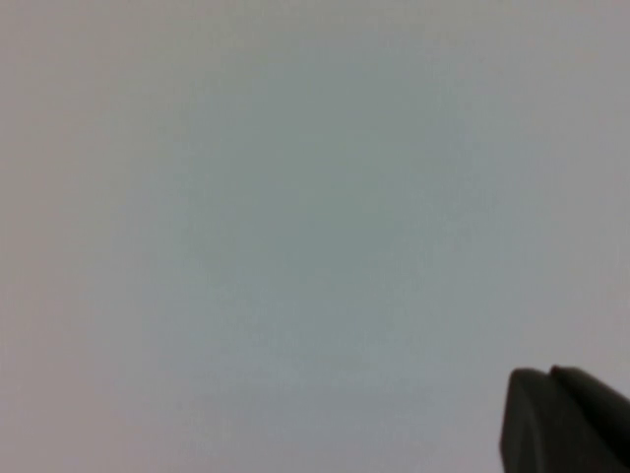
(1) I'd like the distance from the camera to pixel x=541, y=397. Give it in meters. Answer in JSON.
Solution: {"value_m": 0.100}
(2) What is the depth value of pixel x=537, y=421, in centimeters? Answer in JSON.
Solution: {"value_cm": 9.5}
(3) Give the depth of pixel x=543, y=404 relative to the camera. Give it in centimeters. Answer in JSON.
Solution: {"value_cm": 9.8}
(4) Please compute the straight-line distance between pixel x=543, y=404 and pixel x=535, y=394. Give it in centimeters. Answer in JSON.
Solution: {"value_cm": 0.4}
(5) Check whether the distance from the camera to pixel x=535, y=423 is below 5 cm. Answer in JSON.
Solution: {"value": false}
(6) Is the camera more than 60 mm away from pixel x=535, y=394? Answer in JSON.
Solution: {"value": true}
